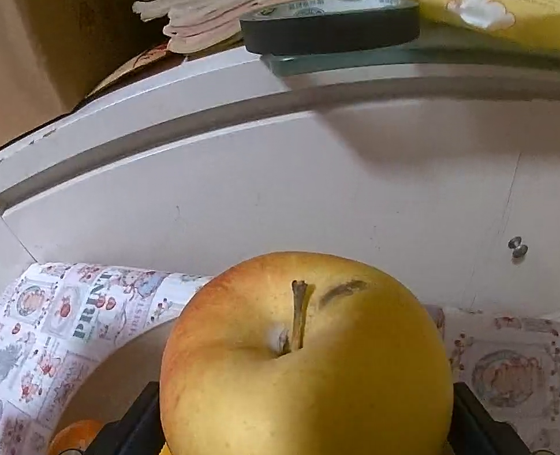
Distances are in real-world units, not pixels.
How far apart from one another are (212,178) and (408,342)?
190mm

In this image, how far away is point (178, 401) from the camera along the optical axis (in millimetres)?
79

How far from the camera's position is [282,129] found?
22.0cm

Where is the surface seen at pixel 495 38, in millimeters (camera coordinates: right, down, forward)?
(100, -98, 132)

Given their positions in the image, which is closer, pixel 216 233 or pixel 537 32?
pixel 537 32

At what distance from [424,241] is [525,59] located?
0.187 m

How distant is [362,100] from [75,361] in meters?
0.243

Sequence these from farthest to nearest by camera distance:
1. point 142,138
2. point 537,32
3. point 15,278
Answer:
point 15,278 → point 142,138 → point 537,32

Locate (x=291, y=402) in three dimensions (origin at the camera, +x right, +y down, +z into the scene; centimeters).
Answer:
(0.2, 3.6, 6.8)

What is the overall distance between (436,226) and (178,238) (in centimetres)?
21.3

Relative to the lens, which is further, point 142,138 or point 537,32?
point 142,138

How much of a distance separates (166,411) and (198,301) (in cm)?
3.5

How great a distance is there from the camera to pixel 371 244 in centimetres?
29.0

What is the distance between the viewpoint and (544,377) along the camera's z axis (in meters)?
0.123

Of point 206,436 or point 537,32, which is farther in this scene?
point 537,32

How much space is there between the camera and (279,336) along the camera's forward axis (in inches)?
3.51

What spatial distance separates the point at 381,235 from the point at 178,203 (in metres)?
0.162

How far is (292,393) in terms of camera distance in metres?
0.069

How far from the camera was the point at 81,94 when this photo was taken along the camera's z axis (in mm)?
216

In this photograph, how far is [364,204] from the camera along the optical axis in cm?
26.2

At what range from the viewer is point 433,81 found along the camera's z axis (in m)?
0.200

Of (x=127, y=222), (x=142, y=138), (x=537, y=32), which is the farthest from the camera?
(x=127, y=222)

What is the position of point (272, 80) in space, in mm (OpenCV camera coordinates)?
(-6, -86, 195)
